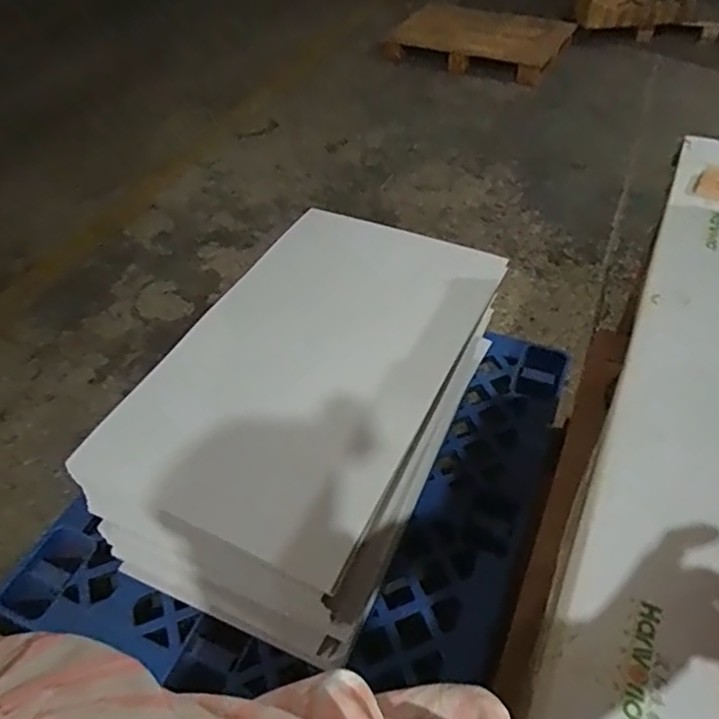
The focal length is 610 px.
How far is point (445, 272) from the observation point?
1266 mm

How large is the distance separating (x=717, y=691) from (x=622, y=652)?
0.07 m

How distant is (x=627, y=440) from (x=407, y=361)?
56.8 centimetres

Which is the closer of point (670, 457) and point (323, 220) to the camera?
point (670, 457)

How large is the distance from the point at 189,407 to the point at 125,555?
1.232ft

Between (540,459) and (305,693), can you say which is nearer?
(305,693)

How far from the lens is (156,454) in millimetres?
1067

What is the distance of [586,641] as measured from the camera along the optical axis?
497 millimetres

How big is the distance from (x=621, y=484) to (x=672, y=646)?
0.494 ft

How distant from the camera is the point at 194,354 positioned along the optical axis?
1.16 metres

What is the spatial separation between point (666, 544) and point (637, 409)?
0.15m

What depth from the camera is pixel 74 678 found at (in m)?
0.23

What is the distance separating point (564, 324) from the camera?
1927mm

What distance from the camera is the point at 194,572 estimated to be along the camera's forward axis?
1109 mm

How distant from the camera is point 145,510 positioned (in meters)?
1.05

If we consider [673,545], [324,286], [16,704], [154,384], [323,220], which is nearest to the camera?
[16,704]

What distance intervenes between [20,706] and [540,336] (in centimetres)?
181.8

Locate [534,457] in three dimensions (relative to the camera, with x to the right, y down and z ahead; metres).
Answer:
(0.394, 0.222, 1.371)

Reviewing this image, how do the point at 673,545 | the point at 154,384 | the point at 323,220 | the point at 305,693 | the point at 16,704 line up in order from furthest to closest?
the point at 323,220
the point at 154,384
the point at 673,545
the point at 305,693
the point at 16,704

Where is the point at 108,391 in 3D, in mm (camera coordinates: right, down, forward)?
(-723, 93, 1749)

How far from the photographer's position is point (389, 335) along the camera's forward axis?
120.3 cm

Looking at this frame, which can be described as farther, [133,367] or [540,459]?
[133,367]

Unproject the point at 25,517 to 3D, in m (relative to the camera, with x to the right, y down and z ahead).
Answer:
(-0.800, 0.378, 1.456)
